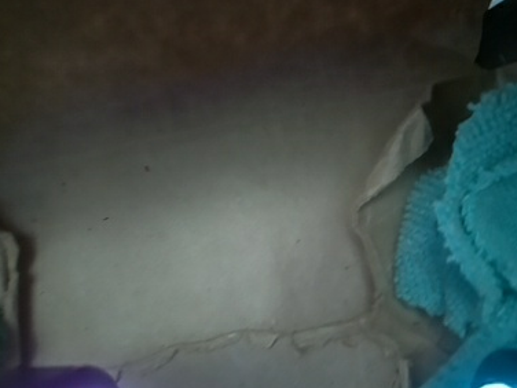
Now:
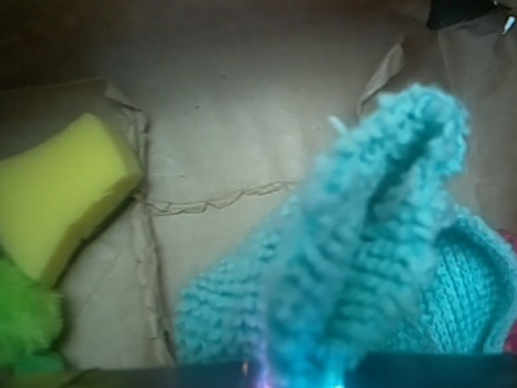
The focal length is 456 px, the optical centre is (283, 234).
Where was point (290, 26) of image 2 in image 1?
[250, 82]
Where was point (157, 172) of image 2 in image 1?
[45, 324]
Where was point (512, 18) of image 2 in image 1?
out of view
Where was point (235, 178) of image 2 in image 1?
[166, 328]
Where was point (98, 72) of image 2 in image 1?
out of view
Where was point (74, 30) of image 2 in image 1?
out of view
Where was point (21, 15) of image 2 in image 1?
out of view
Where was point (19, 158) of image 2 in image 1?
out of view
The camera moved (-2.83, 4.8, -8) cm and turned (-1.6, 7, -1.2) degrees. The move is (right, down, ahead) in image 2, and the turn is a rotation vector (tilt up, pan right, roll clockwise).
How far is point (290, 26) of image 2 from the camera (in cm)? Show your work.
Same point in image 1: (250, 82)
Lens distortion: small
With the camera's turn undone = (250, 82) rotated by (1.6, -7, 1.2) degrees = (196, 64)
Disparity in x = 196 - 290 = -94 px
Pixels from centre = 196 - 283 = -87 px
Depth = (focal length * move right - pixels from centre * move ahead) / disparity = (456 * (-2.83) - (-87) * (-8)) / (-94) = (-1290.48 - 696) / (-94) = -1986.48 / (-94) = 21.1 cm
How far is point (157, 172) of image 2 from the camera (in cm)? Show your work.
Same point in image 1: (45, 324)
Lens distortion: too large to triangulate
Depth ≈ 20.0 cm
